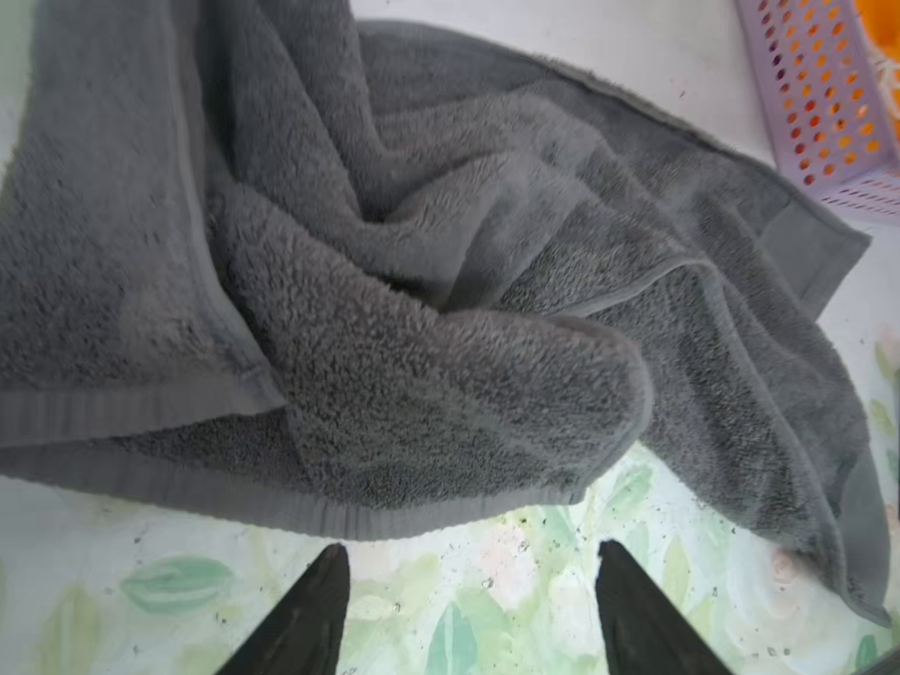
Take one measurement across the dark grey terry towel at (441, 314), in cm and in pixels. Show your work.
Physical span ≈ 28.2 cm
Endpoints: (402, 535), (489, 45)
Span in pixels = √((489 − 402)² + (535 − 45)²) = 498 px
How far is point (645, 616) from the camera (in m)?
0.071
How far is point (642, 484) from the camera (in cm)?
25.4
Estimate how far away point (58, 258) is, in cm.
15.6
